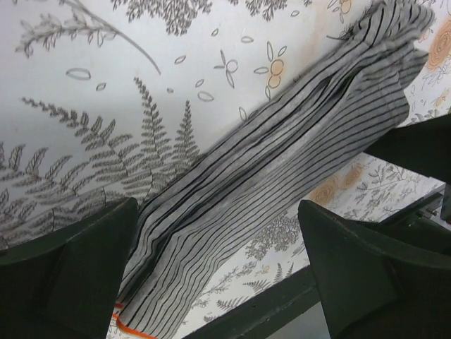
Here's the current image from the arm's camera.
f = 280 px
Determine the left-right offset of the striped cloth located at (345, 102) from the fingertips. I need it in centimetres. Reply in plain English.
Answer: Something like 8.6 cm to the right.
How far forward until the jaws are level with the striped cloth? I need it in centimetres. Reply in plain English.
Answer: It's 7.3 cm.
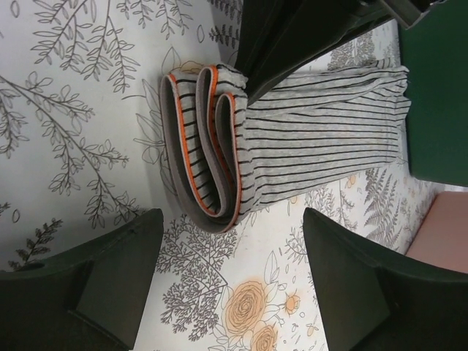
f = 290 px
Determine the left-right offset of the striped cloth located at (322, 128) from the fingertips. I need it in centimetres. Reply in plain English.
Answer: Something like 7.0 cm to the right.
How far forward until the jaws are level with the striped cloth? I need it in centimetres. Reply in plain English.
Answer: It's 9.2 cm.
